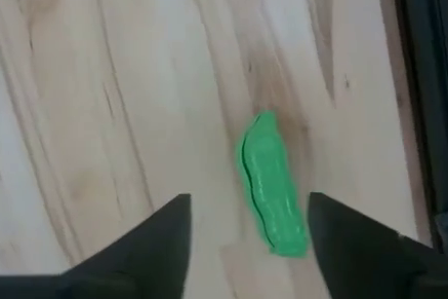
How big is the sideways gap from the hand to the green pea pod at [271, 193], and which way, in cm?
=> Roughly 2.2 cm right for the green pea pod at [271, 193].
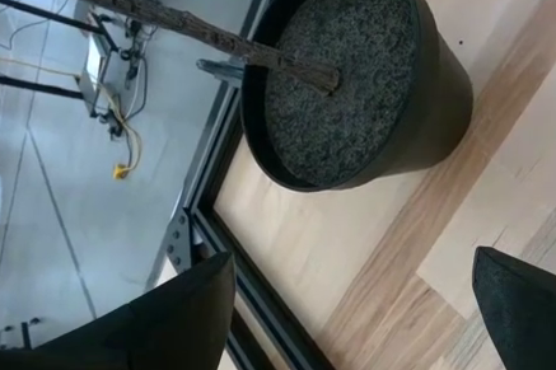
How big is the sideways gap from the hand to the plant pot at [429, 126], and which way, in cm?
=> Roughly 4.6 cm right for the plant pot at [429, 126].
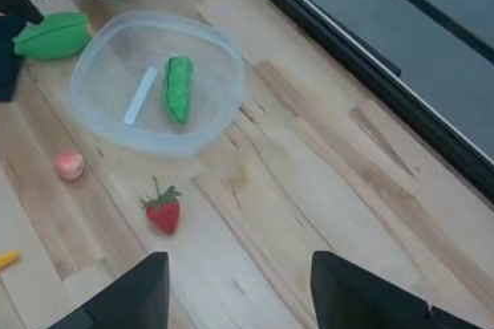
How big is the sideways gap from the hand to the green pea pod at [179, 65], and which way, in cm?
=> Roughly 3.4 cm left for the green pea pod at [179, 65].
